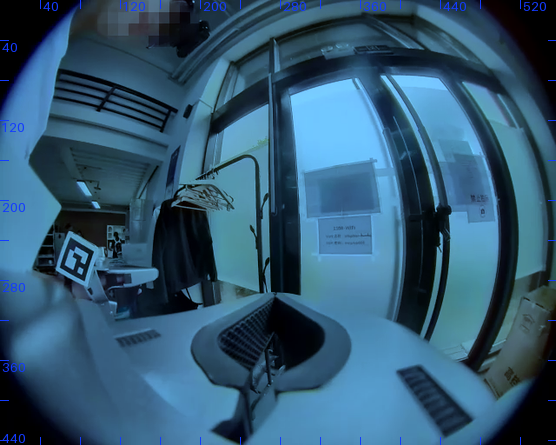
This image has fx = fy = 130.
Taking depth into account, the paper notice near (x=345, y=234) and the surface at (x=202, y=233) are 41.1 inches apart.
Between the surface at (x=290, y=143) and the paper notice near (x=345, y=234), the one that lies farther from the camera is the surface at (x=290, y=143).
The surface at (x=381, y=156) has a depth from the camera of 22.7 inches.
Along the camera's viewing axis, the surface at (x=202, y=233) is 39.3 inches out.
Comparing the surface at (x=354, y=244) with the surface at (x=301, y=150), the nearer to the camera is the surface at (x=354, y=244).
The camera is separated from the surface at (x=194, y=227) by 36.4 inches.
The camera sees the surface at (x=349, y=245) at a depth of 26.0 inches.
